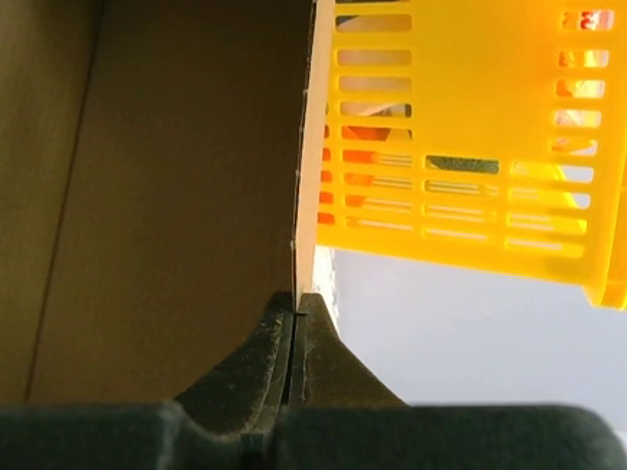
**Question:** Give the depth of the spot at pixel (x=483, y=367) relative to the camera.
**Answer:** In this image, the depth of the spot at pixel (x=483, y=367) is roughly 29.2 in.

**Question:** i need the depth for the spot at pixel (x=539, y=204)
**Answer:** Along the camera's viewing axis, the spot at pixel (x=539, y=204) is 12.4 in out.

**Question:** Is the spot at pixel (x=288, y=296) less than 10 in away from where the picture was taken? True or false?
**Answer:** true

